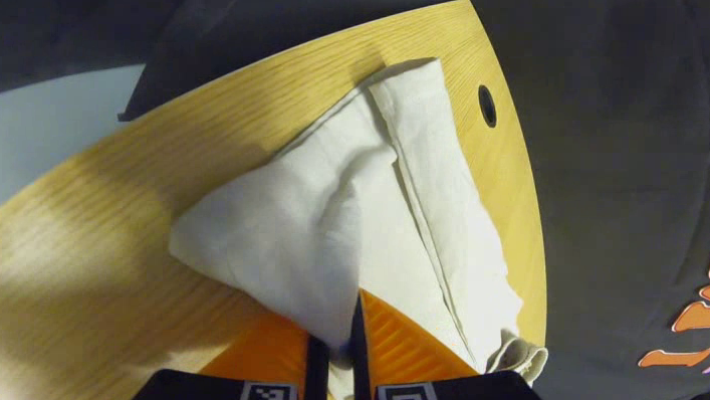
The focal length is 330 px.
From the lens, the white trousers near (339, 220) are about 14.2 centimetres away.
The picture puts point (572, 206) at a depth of 52.9 centimetres.
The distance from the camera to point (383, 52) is 20.0 centimetres.
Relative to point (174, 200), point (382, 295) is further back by 8.0 centimetres.
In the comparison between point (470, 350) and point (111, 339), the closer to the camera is point (111, 339).
